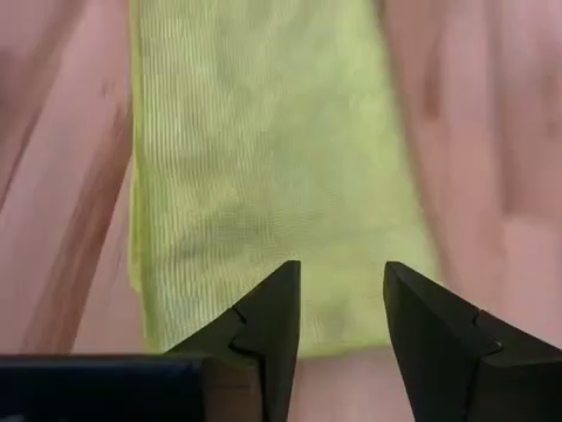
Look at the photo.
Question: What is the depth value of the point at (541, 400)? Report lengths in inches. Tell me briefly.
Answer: 1.7 inches from the camera.

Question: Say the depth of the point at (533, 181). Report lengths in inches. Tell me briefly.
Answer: It's 9.4 inches away.

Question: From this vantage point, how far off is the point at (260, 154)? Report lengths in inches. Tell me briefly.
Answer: That's 8.0 inches.

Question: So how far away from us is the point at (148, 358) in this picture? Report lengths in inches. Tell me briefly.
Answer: About 1.4 inches from the camera.

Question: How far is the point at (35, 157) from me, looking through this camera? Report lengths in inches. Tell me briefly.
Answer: Depth: 7.1 inches.

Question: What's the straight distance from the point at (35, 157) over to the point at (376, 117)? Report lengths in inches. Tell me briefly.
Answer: My estimate is 7.0 inches.

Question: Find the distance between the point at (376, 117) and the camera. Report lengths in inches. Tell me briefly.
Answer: I'd estimate 9.0 inches.

